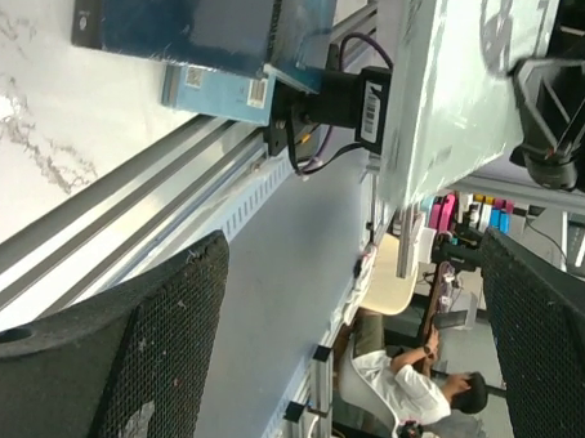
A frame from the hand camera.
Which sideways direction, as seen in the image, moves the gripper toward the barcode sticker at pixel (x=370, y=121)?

Right.

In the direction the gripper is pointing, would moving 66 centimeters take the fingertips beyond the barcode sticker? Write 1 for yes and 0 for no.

1

